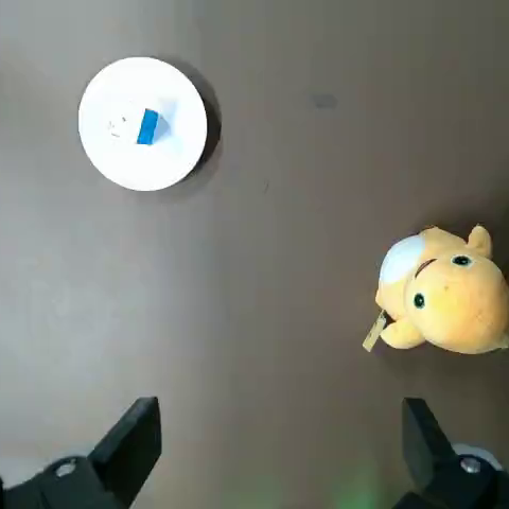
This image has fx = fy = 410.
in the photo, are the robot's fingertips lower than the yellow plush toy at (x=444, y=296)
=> Yes.
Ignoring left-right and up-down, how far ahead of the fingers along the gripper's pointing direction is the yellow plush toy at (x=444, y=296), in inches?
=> Looks like 10.3 inches.
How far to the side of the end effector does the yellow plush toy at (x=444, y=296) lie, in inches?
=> About 5.8 inches to the right.
